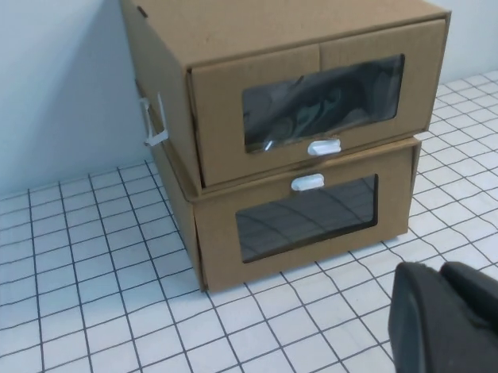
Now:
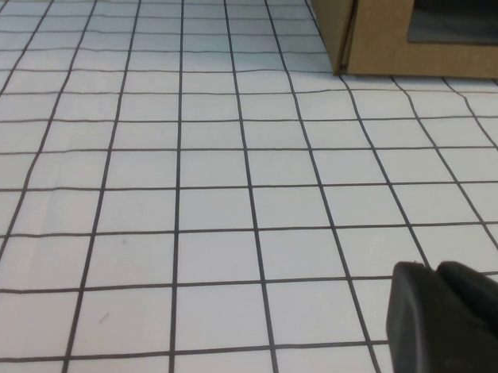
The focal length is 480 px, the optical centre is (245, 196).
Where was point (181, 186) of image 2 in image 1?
out of view
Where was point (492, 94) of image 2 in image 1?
[314, 275]
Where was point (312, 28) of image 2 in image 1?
[178, 241]
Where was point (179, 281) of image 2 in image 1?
out of view
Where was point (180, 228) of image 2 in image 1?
out of view
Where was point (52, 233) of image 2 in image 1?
out of view
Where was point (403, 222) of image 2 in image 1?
out of view
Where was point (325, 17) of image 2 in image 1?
[185, 238]
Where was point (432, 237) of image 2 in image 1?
out of view
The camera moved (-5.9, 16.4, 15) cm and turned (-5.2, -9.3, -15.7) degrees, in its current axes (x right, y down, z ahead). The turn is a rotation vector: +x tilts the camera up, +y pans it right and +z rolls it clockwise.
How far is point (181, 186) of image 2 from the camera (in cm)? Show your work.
Match in image 1: out of view, so can't triangulate
Depth ≈ 31.0 cm
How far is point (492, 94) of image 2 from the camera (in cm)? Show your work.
Match in image 1: (314, 275)
Lens distortion: small
With the camera's turn undone = (314, 275) rotated by (5.2, 9.3, 15.7) degrees = (375, 260)
Shift in y = 260 − 94 = 166 px
Pixels from centre = 260 − 196 = 64 px
Depth = (focal length × move down − pixels from centre × move ahead) ÷ shift = (480 × 16.4 − 64 × 15) ÷ 166 = (7872 − 960) ÷ 166 = 6912 ÷ 166 = 41.6 cm
